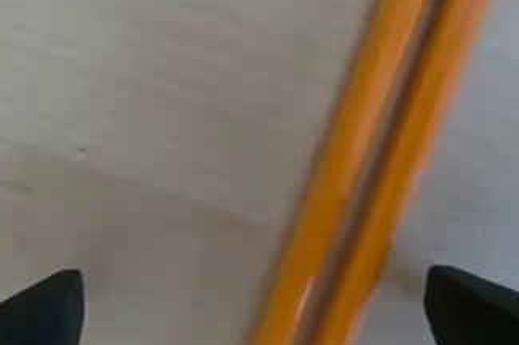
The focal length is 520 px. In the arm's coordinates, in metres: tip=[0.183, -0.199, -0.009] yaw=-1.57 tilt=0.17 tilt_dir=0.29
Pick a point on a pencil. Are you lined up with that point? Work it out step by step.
Pencil: pixel (369, 222)
Going straight down, the gripper lands at: (261, 280)
Offset right in the image ≈ 0.023 m
Offset up in the image ≈ 0.014 m
Image right, in the arm's axes = (cos(yaw), sin(yaw)) = (cos(-1.57), sin(-1.57)) = (0.001, -1.000)
Image up, in the arm's axes = (-sin(yaw), cos(yaw)) = (1.000, 0.001)
Move = offset right × image right + offset up × image up = 0.023 × (0.001, -1.000) + 0.014 × (1.000, 0.001) = (0.014, -0.023) m
Target = tip + move = (0.183, -0.199) + (0.014, -0.023) = (0.197, -0.222) m
Length of the move = √(0.014² + (-0.023)²) = 0.027 m
Lined up (within 0.02 m)? 0.027 ≥ 0.02, so no
